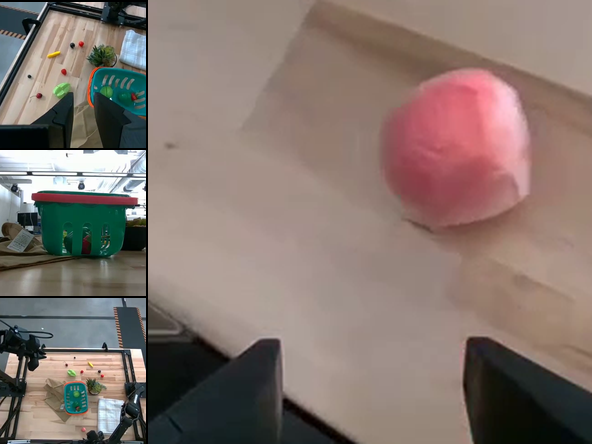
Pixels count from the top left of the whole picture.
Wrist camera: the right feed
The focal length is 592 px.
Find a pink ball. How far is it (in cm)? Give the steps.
Position in the image: (458, 148)
Edge pixels: (381, 166), (528, 130)
Apparent span = √((528 − 381)² + (166 − 130)²) = 151 px
True span ≈ 3.0 cm
Distance = focal length × true span ÷ apparent span = 592 × 3.0 ÷ 151 = 11.8 cm
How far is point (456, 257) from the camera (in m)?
0.135
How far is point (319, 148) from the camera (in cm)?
15.1
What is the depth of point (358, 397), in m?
0.136
